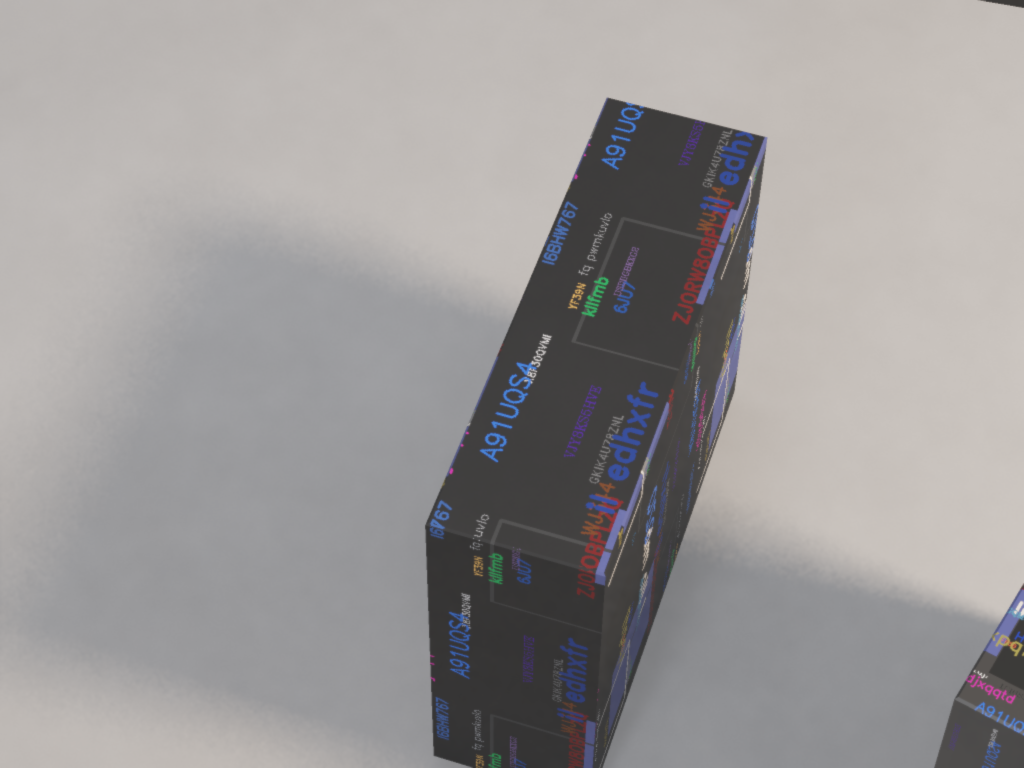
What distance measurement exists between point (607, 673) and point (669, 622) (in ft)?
0.337

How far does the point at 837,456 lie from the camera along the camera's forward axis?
101.9cm

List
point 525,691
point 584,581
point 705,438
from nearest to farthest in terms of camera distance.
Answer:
1. point 584,581
2. point 525,691
3. point 705,438

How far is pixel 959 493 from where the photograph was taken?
3.311ft

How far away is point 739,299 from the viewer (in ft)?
3.165

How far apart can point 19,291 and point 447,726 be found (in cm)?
28.6

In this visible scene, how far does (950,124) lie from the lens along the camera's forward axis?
3.693ft

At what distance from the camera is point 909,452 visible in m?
1.021

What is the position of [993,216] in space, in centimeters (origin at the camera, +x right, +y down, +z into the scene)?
(20.6, -7.2, 109.4)

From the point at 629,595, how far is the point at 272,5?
0.408m

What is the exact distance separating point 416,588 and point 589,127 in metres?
0.248

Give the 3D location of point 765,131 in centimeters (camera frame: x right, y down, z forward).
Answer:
(11.1, -11.1, 112.3)

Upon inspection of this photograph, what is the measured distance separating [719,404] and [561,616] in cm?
18.8

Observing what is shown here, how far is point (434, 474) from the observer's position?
1.013 metres

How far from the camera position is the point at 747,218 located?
0.920 metres

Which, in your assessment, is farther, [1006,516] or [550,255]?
[1006,516]

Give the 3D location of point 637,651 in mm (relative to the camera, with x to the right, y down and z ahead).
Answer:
(46, 99, 945)

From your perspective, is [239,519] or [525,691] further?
[239,519]

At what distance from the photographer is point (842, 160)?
1.113 meters

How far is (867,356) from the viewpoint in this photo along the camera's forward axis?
1.049m

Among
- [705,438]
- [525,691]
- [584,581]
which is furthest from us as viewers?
[705,438]

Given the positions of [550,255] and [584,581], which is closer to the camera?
[584,581]

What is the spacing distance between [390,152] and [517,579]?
13.36 inches
